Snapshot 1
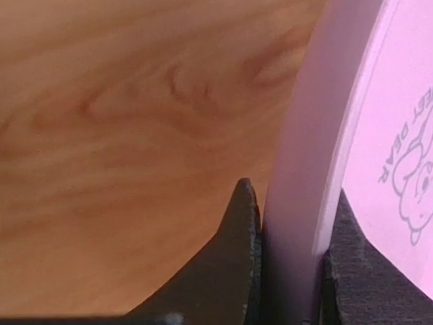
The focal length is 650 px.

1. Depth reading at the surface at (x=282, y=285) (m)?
0.089 meters.
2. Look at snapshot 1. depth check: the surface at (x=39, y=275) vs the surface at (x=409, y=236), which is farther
The surface at (x=39, y=275).
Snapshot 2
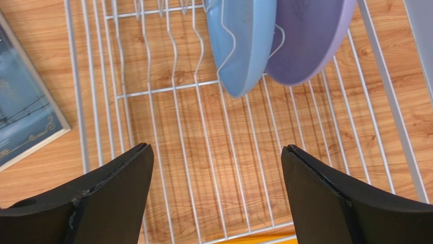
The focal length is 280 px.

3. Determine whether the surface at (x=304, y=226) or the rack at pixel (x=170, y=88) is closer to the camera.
The surface at (x=304, y=226).
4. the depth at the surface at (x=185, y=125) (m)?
0.367 meters.
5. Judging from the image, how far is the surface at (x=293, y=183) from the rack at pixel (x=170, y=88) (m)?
0.257 meters.
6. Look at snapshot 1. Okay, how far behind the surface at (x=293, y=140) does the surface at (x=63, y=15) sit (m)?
0.158 meters.
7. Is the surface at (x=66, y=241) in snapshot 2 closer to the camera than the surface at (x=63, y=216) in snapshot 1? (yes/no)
Yes.
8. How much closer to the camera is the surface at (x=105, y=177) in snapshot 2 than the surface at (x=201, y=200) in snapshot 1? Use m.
0.184 meters.
